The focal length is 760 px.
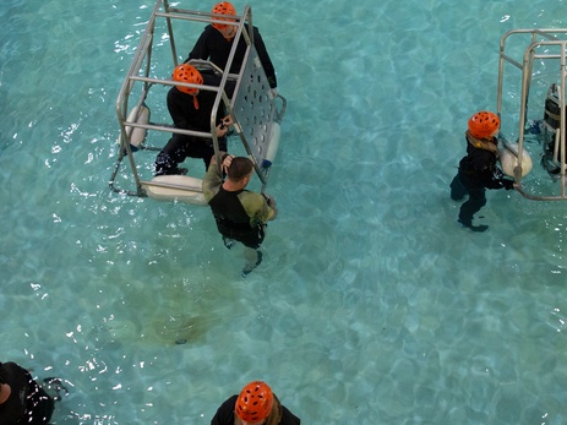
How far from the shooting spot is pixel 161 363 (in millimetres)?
7105

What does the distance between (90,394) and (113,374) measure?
265 mm

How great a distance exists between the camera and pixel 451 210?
7839 mm

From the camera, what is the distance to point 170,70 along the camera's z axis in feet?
31.2

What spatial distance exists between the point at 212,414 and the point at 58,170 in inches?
134

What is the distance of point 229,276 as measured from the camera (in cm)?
759

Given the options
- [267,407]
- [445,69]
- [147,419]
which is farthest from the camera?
[445,69]

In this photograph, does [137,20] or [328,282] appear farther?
[137,20]

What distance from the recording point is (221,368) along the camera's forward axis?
7020 millimetres

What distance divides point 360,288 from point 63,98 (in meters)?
4.34

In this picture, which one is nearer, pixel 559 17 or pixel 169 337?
pixel 169 337

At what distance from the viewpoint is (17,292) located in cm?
773

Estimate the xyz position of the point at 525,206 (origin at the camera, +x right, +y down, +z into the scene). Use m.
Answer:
(2.52, -0.06, 7.74)

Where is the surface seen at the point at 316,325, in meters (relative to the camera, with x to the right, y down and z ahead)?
(0.32, 1.06, 7.20)

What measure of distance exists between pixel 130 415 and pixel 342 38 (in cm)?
524

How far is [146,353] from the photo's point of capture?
7.17m

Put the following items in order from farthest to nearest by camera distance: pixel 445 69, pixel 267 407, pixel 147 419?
1. pixel 445 69
2. pixel 147 419
3. pixel 267 407

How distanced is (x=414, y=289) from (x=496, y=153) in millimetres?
1524

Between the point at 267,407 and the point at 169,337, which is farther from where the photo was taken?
the point at 169,337

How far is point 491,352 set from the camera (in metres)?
6.88

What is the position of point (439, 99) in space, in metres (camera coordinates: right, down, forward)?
(1.82, -1.31, 8.76)

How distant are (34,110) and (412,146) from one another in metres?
4.41

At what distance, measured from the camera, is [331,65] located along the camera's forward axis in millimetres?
9257
